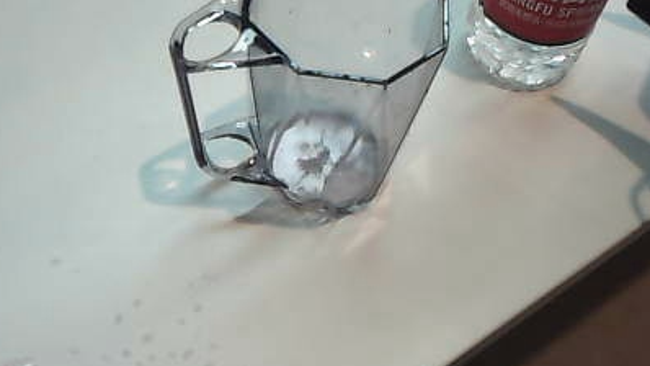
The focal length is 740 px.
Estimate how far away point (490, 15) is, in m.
0.383
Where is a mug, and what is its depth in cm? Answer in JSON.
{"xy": [338, 17], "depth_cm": 33.0}
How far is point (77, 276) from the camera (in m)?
0.318
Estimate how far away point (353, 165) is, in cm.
31.6
